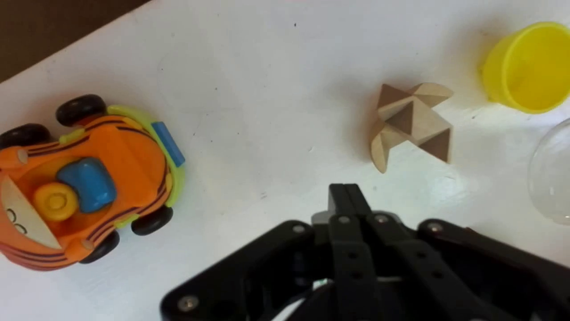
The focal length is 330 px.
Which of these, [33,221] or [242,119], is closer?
[33,221]

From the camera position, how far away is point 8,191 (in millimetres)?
172

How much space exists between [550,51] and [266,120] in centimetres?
20.8

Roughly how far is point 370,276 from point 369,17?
20.2cm

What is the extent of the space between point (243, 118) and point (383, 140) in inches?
4.06

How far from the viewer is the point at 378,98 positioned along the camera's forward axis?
247mm

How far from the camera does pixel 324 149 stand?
0.251 meters

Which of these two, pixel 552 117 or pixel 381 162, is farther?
pixel 552 117

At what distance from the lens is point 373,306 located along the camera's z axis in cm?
7.5

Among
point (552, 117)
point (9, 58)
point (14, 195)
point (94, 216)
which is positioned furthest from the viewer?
point (9, 58)

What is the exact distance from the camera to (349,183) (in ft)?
0.846

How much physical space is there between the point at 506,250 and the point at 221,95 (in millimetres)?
191

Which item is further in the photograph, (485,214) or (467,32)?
(485,214)

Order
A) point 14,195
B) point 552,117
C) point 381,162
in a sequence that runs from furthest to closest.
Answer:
1. point 552,117
2. point 381,162
3. point 14,195

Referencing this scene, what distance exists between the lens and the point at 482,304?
76 millimetres

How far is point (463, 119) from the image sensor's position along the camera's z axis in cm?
25.6

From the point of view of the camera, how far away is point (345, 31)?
23.5cm

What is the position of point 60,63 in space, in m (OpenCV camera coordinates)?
(-0.153, -0.067, 0.221)

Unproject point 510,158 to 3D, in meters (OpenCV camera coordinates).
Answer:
(0.182, -0.004, 0.266)

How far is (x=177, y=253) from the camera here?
0.838 ft

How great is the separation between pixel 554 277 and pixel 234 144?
19.4 centimetres

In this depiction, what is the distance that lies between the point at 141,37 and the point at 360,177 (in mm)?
188

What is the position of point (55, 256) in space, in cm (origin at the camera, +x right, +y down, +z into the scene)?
(-13.3, 5.3, 18.7)
